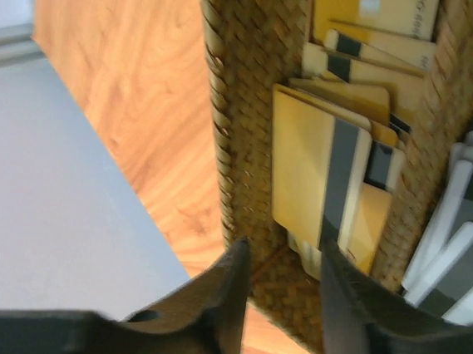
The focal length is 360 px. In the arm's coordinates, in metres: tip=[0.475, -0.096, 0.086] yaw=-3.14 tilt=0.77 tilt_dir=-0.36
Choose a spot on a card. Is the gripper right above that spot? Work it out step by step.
Card: at (320, 145)
Going straight down, the gripper lands at: (345, 200)
Error right in the picture ≈ -0.017 m
Error up in the picture ≈ 0.024 m
Picture right, in the arm's axes = (cos(yaw), sin(yaw)) = (cos(-3.14), sin(-3.14)) = (-1.000, -0.002)
Picture up, in the arm's axes = (-sin(yaw), cos(yaw)) = (0.002, -1.000)
Move = error right * picture right + error up * picture up = -0.017 * (-1.000, -0.002) + 0.024 * (0.002, -1.000) = (0.017, -0.024) m
Target = tip + move = (0.475, -0.096) + (0.017, -0.024) = (0.492, -0.120) m
Distance to move = sqrt(0.017^2 + (-0.024)^2) = 0.029 m
Lined up (within 0.02 m)? 0.029 >= 0.02, so no
